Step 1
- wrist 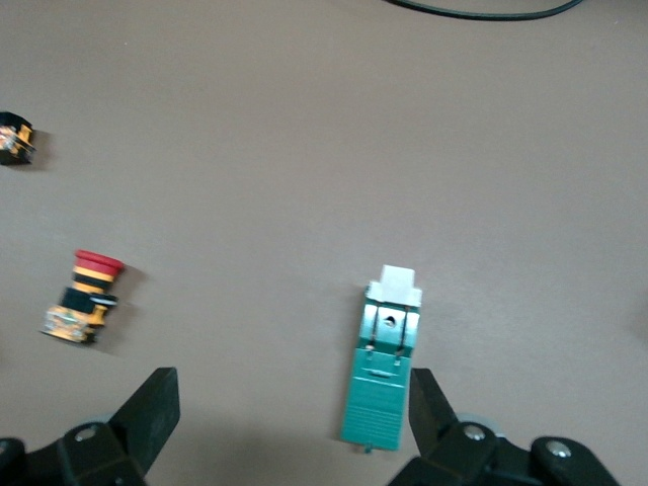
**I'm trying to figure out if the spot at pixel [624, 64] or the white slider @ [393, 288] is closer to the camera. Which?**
The white slider @ [393, 288]

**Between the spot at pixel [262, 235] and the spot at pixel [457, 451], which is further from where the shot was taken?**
The spot at pixel [262, 235]

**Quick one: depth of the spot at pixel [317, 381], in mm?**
324 millimeters

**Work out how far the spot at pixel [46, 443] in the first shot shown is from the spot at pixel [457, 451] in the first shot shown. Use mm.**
359 millimeters

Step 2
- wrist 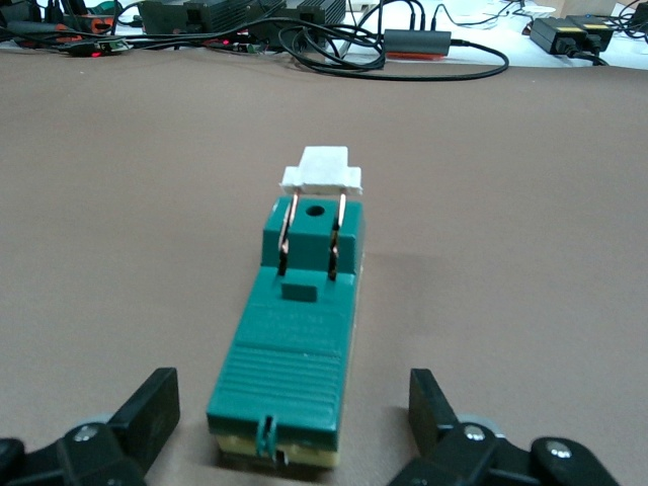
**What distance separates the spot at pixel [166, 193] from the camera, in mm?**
280 millimeters

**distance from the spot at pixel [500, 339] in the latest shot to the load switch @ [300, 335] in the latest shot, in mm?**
97 millimeters

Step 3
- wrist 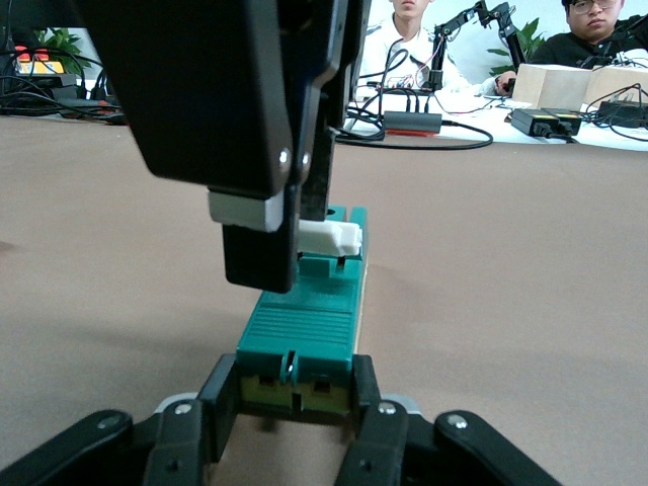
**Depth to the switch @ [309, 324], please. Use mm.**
156 millimeters

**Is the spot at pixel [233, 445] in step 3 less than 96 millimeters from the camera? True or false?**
False

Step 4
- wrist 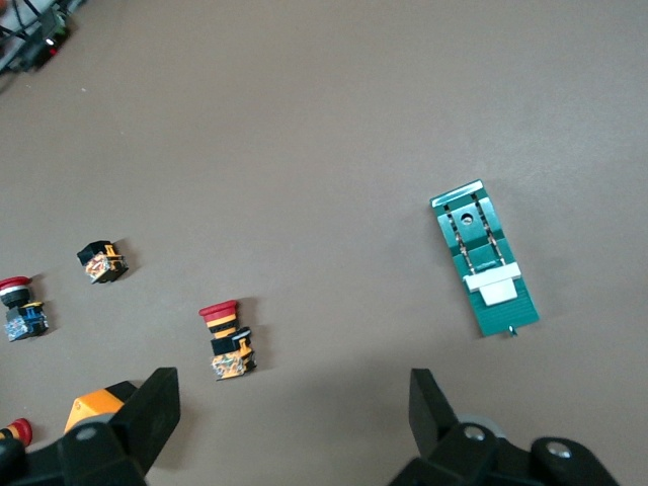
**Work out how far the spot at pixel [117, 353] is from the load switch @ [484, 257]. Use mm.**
428 millimeters

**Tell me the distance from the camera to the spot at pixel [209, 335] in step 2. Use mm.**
185 millimeters

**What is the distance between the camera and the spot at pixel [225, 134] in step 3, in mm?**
86 millimeters

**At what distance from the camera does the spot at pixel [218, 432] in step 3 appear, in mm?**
127 millimeters

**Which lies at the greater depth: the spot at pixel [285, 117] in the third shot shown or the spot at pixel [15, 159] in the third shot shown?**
The spot at pixel [15, 159] in the third shot shown

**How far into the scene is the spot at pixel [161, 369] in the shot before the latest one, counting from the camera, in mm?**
173 millimeters

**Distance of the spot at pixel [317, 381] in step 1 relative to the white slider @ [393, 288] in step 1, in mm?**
105 millimeters

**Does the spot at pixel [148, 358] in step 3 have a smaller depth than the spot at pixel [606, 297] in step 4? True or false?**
True

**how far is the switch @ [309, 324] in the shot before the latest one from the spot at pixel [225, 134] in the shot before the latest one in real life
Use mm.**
91 millimeters

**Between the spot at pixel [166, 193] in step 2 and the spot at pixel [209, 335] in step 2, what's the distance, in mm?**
137 millimeters

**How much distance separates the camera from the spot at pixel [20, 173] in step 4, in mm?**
534 millimeters

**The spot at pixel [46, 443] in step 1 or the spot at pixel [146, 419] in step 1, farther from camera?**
The spot at pixel [46, 443] in step 1

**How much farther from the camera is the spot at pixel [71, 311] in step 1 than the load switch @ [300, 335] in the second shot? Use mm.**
172 millimeters

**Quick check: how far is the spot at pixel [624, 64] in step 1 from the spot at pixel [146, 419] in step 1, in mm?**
517 millimeters

